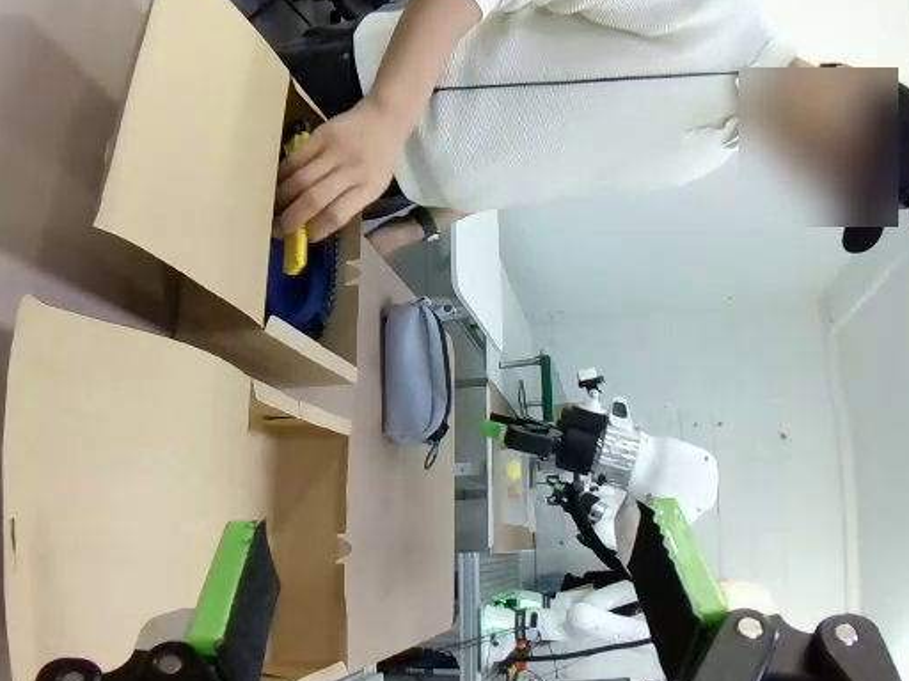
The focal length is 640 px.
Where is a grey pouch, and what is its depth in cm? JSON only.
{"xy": [418, 367], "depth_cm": 95.1}
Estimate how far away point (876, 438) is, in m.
3.095
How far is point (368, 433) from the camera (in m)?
0.875
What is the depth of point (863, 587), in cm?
300.0
